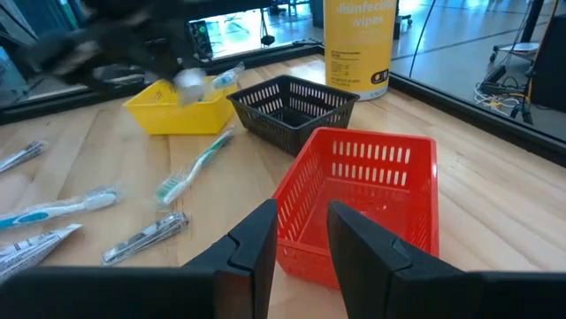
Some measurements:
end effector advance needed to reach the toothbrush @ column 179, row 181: 20 cm
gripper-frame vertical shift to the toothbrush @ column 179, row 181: down by 8 cm
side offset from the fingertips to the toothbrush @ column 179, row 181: left by 13 cm
